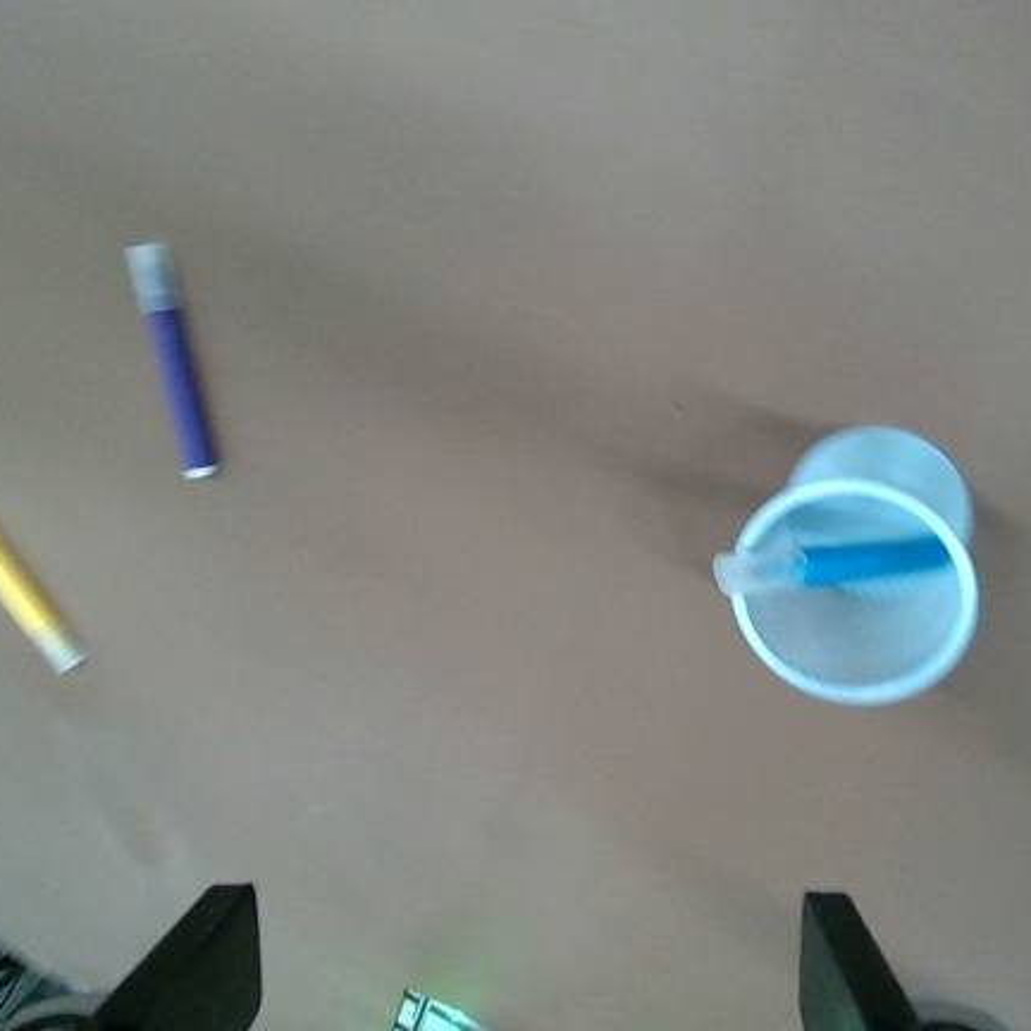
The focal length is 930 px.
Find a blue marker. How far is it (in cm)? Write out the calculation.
Pixel: (151, 268)
Edge pixels: (144, 243), (202, 475)
Size in pixels = √((202 - 144)² + (475 - 243)²) = 239 px
Physical size ≈ 13.2 cm
Distance from the camera = focal length · physical size / size in pixels = 930 · 13.2 / 239 = 51.4 cm
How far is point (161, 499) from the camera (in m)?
0.59
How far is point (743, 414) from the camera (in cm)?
43.2
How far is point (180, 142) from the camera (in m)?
0.48
